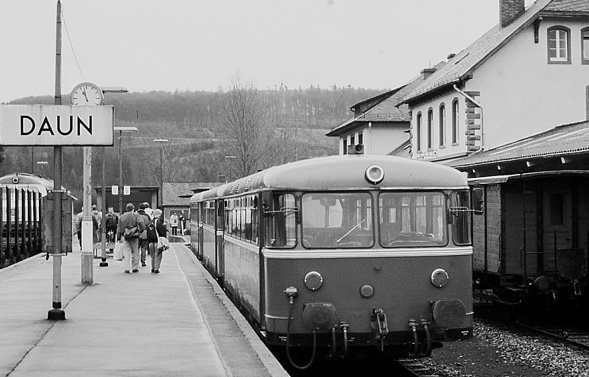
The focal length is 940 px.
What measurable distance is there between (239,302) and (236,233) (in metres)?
1.20

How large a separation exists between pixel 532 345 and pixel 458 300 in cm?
476

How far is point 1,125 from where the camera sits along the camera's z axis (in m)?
12.4

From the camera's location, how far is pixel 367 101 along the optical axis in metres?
59.5

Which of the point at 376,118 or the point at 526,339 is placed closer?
the point at 526,339

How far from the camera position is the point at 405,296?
34.6 ft

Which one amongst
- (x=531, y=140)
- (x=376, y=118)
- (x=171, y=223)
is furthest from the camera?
(x=171, y=223)

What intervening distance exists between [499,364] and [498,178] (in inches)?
188

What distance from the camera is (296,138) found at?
61.6 m

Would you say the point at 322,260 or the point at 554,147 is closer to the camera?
the point at 322,260

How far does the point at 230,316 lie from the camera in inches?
577

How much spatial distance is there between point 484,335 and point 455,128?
2248 centimetres

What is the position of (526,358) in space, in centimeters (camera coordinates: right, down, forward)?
(336, 248, 1361)

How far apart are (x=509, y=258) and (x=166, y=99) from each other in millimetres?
61707

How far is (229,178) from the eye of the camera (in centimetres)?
5873

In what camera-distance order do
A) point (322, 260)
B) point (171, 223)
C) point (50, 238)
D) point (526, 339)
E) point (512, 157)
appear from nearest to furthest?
point (322, 260) < point (50, 238) < point (526, 339) < point (512, 157) < point (171, 223)

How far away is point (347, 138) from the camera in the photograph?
6120 cm

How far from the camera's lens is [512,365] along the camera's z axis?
42.9 feet

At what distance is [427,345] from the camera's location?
34.6 feet

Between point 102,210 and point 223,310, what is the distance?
13.9 metres

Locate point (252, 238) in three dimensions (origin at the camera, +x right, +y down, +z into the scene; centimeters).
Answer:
(-54, 65, 1239)

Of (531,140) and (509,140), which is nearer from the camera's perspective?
(531,140)

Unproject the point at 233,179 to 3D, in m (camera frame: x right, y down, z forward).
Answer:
(-3.72, -0.54, 57.37)
